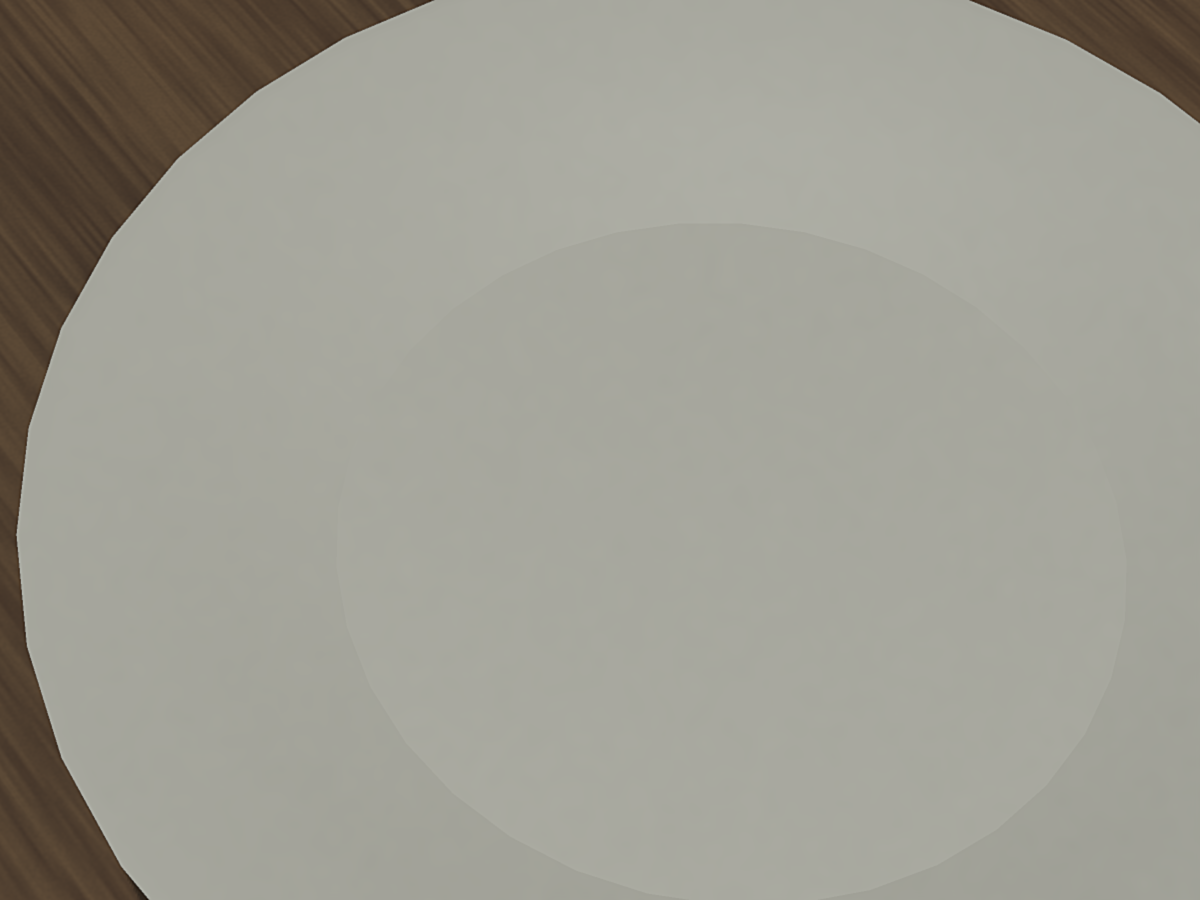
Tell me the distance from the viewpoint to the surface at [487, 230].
446 mm
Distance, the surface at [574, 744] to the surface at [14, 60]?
185 mm
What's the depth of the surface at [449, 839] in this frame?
381 mm
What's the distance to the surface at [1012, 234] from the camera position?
448 mm
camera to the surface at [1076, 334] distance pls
439 mm
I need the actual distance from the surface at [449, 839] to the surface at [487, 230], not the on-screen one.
121 mm
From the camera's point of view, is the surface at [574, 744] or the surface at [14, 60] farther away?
the surface at [14, 60]
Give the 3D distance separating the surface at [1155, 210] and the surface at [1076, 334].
28 mm
